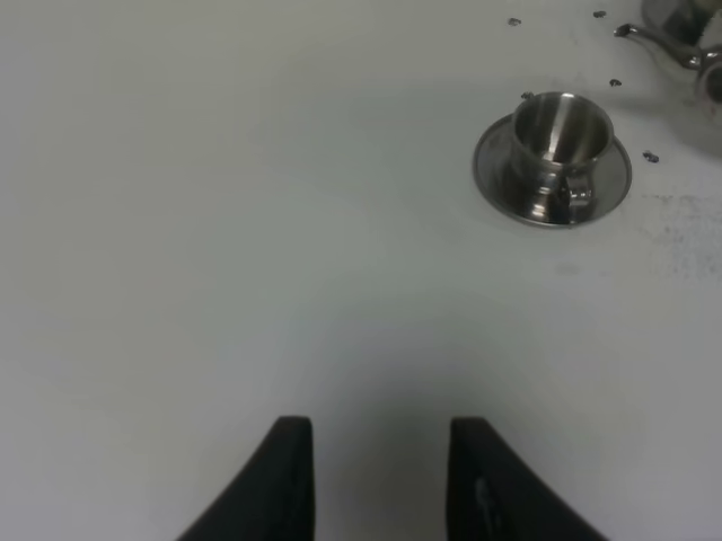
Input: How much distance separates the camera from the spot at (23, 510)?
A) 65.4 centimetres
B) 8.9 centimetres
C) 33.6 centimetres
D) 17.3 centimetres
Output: C)
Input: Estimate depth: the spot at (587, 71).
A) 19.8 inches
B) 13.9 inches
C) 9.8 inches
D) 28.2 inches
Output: A)
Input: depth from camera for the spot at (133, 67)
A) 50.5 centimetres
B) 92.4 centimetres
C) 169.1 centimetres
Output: A)
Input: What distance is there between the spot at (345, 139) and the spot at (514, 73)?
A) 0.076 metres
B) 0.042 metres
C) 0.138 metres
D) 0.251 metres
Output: C)
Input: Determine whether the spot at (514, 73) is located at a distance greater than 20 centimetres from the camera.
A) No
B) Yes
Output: B)
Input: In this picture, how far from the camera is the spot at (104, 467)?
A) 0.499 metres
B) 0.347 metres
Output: B)
